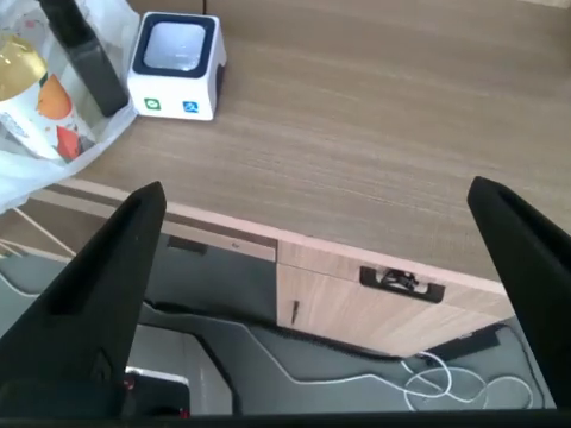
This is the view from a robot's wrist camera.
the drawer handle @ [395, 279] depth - 48 centimetres.
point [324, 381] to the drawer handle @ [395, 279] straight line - 67 centimetres.
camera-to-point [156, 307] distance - 107 centimetres.
